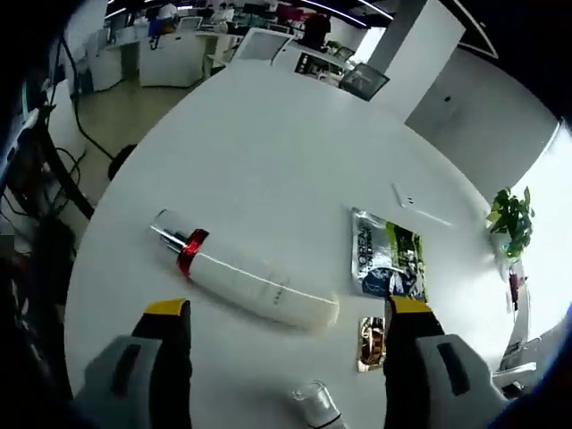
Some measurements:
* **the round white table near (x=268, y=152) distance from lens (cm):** 26.2
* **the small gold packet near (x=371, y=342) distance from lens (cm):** 15.5
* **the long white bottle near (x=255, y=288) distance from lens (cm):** 12.4
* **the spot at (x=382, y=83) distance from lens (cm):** 133.3
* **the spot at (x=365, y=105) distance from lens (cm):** 62.5
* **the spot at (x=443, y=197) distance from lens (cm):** 42.9
